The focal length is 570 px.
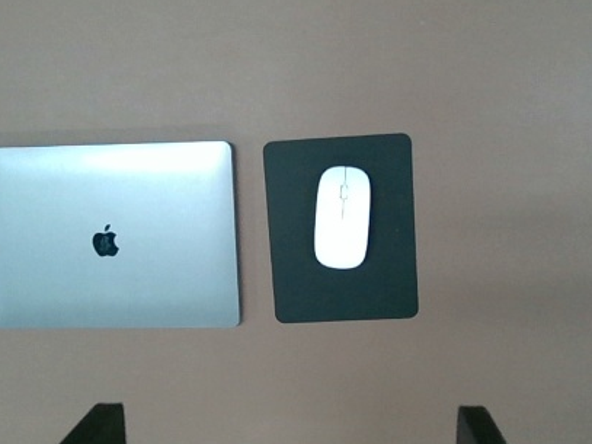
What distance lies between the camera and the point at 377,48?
608mm

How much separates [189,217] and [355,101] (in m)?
0.226

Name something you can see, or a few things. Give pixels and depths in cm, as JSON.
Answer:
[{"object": "closed silver laptop", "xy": [105, 236], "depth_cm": 65.8}, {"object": "white mouse", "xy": [342, 219], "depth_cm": 61.8}]

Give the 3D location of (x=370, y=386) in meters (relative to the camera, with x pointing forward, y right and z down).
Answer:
(0.657, 0.087, 0.193)

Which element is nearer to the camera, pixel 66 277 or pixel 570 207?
pixel 570 207

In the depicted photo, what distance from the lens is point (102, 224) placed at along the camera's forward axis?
0.656m

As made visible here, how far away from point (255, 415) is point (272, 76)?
0.395 m

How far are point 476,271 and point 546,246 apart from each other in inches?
3.23

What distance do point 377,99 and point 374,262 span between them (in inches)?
7.15

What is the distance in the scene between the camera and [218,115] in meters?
0.634

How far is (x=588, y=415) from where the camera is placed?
636 mm

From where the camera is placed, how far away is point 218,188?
636 millimetres

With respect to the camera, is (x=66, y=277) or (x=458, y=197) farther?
(x=66, y=277)

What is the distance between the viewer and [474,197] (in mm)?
617

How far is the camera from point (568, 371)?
2.073 feet

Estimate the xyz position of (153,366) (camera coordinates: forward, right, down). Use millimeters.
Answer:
(680, -169, 172)

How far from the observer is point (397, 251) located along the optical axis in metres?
0.633
